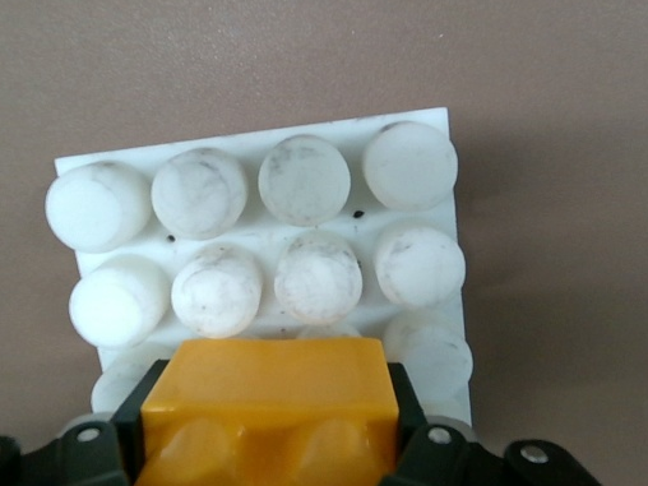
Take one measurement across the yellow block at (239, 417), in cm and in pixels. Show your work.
True size: about 6.0 cm
Edges: (143, 417), (397, 417)
Size in the image = 397 - 143 = 254 px
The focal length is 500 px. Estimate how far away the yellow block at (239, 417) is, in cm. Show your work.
Depth = focal length * true size / size in the image = 500 * 6.0 / 254 = 11.8 cm
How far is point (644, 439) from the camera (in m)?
0.185
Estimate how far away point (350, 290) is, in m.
0.145
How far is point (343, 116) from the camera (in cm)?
16.1
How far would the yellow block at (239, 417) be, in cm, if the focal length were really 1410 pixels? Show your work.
Depth = focal length * true size / size in the image = 1410 * 6.0 / 254 = 33.3 cm
